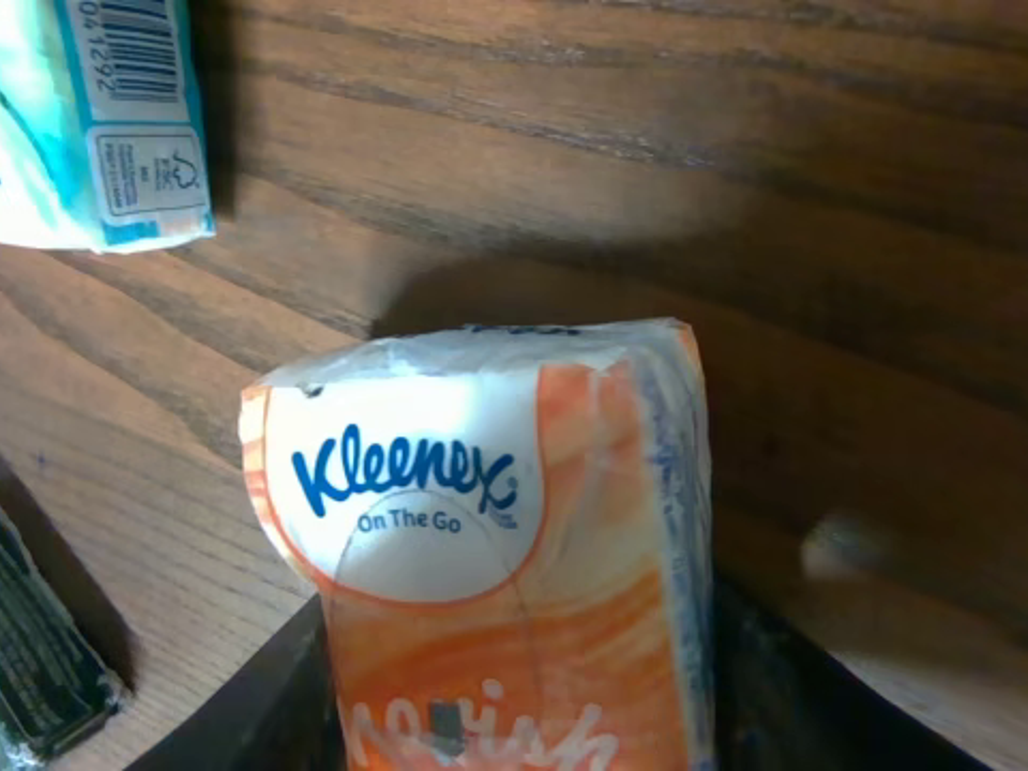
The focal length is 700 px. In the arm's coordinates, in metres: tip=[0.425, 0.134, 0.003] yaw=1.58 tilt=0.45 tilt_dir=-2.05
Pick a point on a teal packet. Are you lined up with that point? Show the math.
Teal packet: at (18, 138)
Where the gripper would land: (508, 637)
Offset right in the image ≈ -0.059 m
Offset up in the image ≈ 0.066 m
Image right, in the arm's axes = (cos(yaw), sin(yaw)) = (cos(1.58), sin(1.58)) = (-0.009, 1.000)
Image up, in the arm's axes = (-sin(yaw), cos(yaw)) = (-1.000, -0.009)
Move = offset right · image right + offset up · image up = -0.059 · (-0.009, 1.000) + 0.066 · (-1.000, -0.009) = (-0.065, -0.060) m
Target = tip + move = (0.425, 0.134) + (-0.065, -0.060) = (0.360, 0.074) m
Length of the move = √((-0.065)² + (-0.060)²) = 0.088 m
Lined up (within 0.02 m)? 0.088 ≥ 0.02, so no
